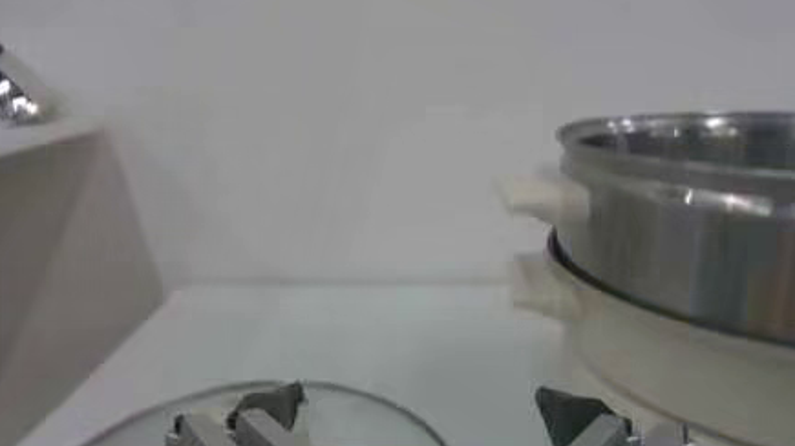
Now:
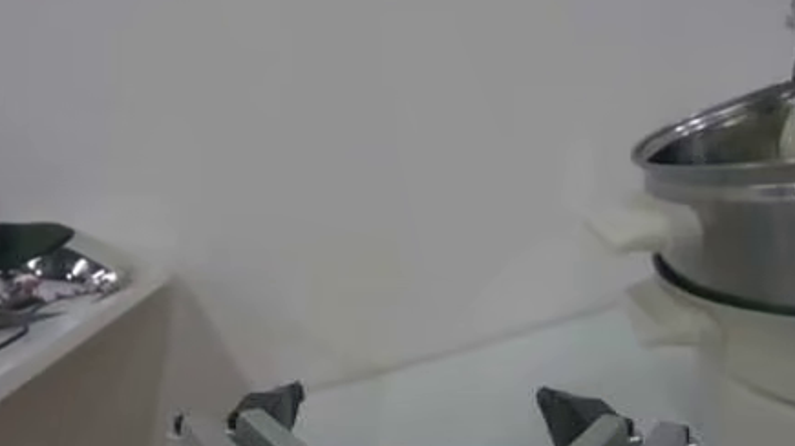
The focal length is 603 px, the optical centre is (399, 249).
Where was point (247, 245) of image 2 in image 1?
[184, 119]
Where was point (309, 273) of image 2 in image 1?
[239, 165]
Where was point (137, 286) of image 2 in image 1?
[59, 125]
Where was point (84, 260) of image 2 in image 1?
[8, 82]
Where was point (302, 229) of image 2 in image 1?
[243, 119]
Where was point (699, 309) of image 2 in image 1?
[574, 287]
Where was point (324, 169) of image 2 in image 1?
[281, 64]
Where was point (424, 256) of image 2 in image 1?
[356, 181]
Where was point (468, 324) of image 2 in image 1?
[380, 259]
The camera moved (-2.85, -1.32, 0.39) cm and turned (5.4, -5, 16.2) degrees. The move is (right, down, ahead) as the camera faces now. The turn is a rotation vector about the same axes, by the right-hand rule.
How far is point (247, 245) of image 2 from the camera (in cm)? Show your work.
In image 1: (184, 119)
Lens distortion: small
Corrected for the turn = (184, 119) rotated by (-5.4, 5, -16.2) degrees = (224, 235)
Shift in x = 224 - 247 = -23 px
Pixels from centre = 224 - 399 = -175 px
Depth = (focal length × move right - pixels from centre × move ahead) / shift = (603 × (-2.85) - (-175) × 0.39) / (-23) = (-1718.55 - (-68.25)) / (-23) = -1650.3 / (-23) = 71.8 cm
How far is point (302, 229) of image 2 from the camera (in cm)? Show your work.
In image 1: (243, 119)
Lens distortion: small
Corrected for the turn = (243, 119) rotated by (-5.4, 5, -16.2) degrees = (278, 218)
Shift in x = 278 - 302 = -24 px
Pixels from centre = 278 - 399 = -121 px
Depth = (focal length × move right - pixels from centre × move ahead) / shift = (603 × (-2.85) - (-121) × 0.39) / (-24) = (-1718.55 - (-47.19)) / (-24) = -1671.36 / (-24) = 69.6 cm
